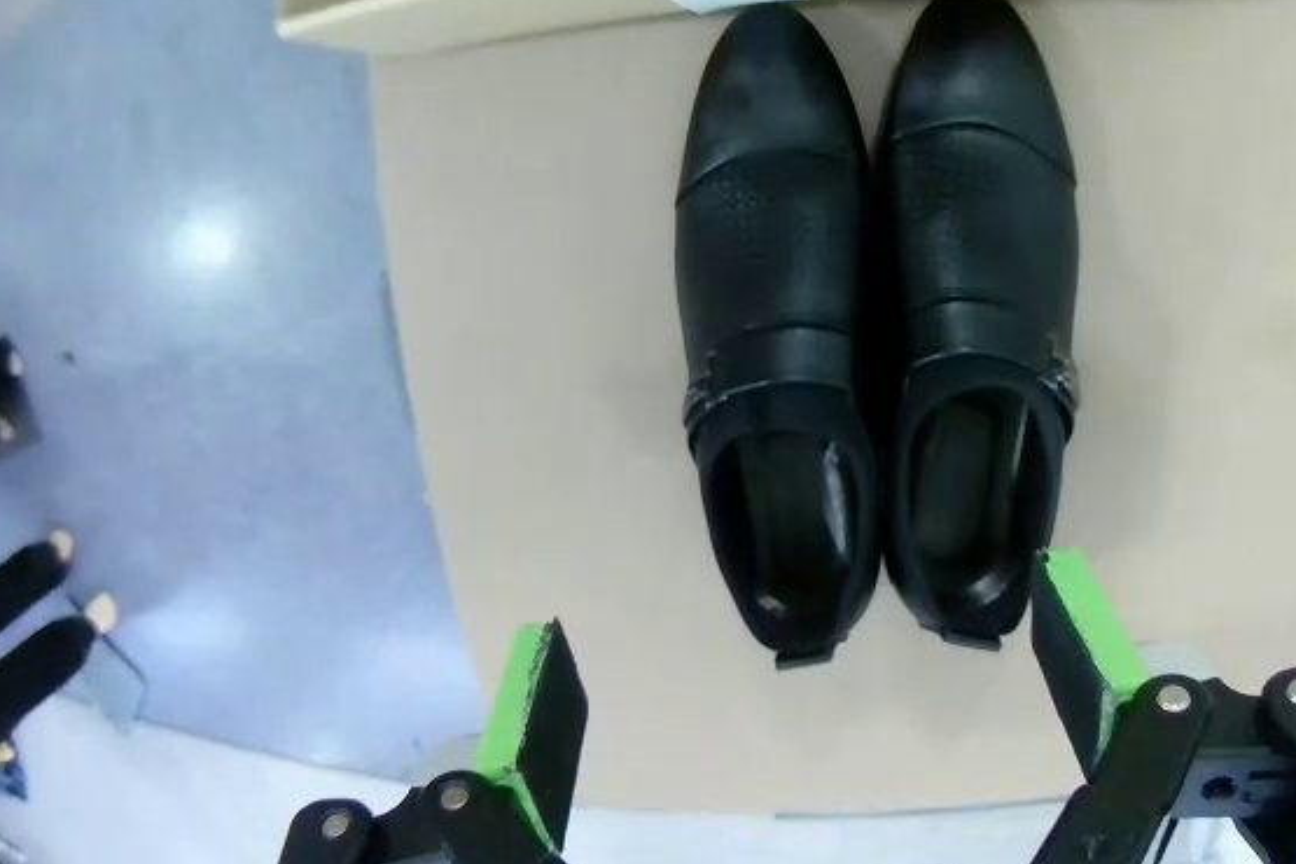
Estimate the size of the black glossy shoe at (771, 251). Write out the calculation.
Actual size ≈ 27.5 cm
Opposite edges: (762, 8), (787, 664)
Size in the image = √((787 - 762)² + (664 - 8)²) = 656 px
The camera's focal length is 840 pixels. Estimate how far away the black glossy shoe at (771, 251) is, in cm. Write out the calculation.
Distance from the camera = focal length × actual size / size in the image = 840 × 27.5 / 656 = 35.2 cm
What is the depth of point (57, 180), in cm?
134.3
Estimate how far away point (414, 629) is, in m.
1.459
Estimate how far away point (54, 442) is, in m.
1.501
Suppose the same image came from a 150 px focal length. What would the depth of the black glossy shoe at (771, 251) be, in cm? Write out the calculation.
Distance from the camera = focal length × actual size / size in the image = 150 × 27.5 / 656 = 6.3 cm
